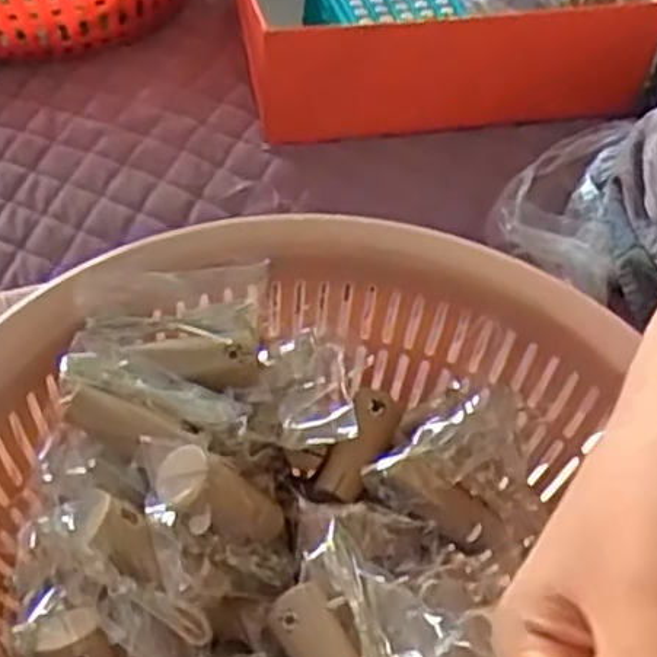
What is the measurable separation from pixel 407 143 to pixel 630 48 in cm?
17.9

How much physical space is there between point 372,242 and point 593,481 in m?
0.16

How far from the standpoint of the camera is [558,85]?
70.5 centimetres

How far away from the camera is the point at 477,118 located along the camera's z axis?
0.71 m

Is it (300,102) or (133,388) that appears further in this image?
(300,102)

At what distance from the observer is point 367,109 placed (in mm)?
684

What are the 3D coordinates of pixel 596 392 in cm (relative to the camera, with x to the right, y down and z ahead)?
(10.4, 2.5, 35.4)

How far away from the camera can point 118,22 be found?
0.71m

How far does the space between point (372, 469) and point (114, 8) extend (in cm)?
48.8

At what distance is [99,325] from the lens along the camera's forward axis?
1.090 feet

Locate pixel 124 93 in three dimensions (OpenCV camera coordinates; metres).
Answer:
(-0.154, -0.176, 0.700)

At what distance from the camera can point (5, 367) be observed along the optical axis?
314 mm

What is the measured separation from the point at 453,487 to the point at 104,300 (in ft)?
0.49

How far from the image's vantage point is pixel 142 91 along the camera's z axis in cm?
69.9

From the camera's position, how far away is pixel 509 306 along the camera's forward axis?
36.7cm

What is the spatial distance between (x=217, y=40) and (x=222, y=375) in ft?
1.55

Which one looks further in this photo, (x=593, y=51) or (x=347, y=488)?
(x=593, y=51)

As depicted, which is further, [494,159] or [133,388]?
[494,159]

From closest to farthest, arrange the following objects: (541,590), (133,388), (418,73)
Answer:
(541,590), (133,388), (418,73)

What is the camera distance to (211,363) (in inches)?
13.17

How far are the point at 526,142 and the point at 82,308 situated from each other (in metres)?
0.48

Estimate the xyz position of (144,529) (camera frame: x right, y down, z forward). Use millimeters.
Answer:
(-60, 66, 294)

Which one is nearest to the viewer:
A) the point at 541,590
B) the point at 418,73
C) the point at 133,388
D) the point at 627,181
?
the point at 541,590
